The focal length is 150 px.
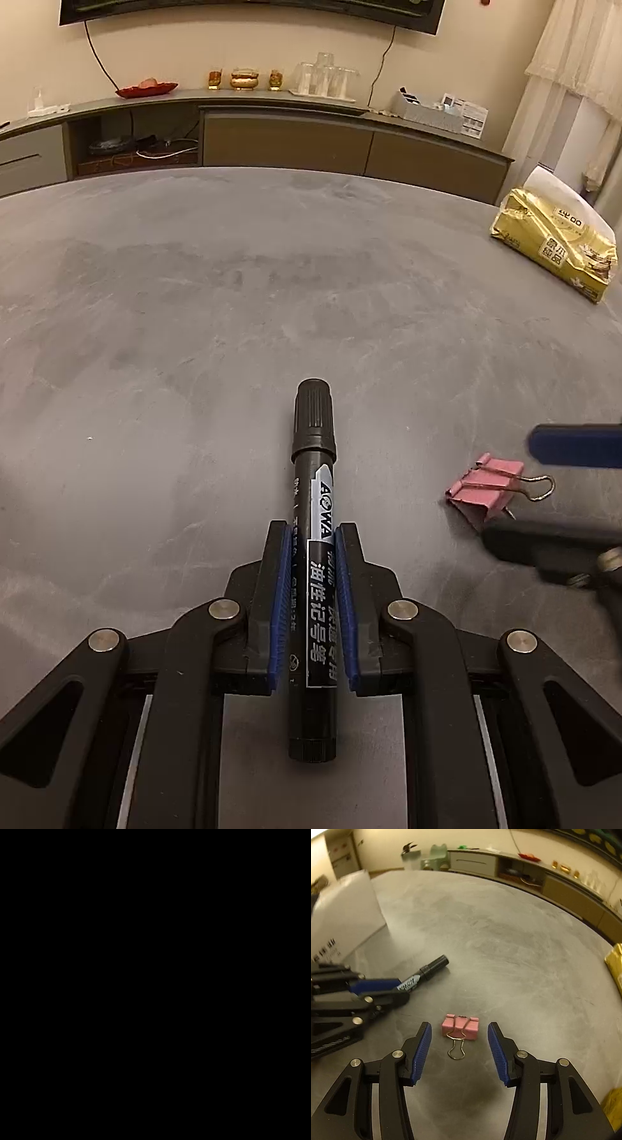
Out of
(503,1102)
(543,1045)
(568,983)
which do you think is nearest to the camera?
(503,1102)

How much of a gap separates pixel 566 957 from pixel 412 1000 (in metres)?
0.233

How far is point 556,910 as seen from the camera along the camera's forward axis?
288 mm

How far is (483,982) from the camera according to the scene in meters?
0.168

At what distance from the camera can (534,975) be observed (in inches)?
6.93

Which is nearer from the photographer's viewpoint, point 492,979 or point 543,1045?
point 543,1045

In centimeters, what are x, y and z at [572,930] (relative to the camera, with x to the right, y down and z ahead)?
(23.2, -11.6, 24.3)

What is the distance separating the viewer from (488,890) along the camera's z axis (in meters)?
0.324

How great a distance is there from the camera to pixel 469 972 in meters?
0.176

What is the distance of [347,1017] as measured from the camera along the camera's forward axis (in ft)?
0.258

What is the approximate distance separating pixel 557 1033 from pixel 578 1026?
0.124 ft

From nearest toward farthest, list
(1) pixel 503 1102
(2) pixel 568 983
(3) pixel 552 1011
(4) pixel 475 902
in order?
(1) pixel 503 1102
(3) pixel 552 1011
(2) pixel 568 983
(4) pixel 475 902

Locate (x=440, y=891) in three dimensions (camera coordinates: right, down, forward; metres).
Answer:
(-0.063, -0.237, 0.318)

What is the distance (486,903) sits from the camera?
27.6cm

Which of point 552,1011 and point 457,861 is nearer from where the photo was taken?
point 552,1011

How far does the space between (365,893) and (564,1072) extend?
0.310 meters

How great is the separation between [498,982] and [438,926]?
0.453 ft

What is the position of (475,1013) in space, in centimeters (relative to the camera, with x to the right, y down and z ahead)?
(0.9, 3.0, 14.8)

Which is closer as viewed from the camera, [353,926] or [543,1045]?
[543,1045]

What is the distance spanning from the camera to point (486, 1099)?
0.335ft

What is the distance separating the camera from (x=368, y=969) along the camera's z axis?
18.1 centimetres

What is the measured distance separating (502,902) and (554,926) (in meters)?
0.123

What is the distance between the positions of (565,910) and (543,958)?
49.22 inches
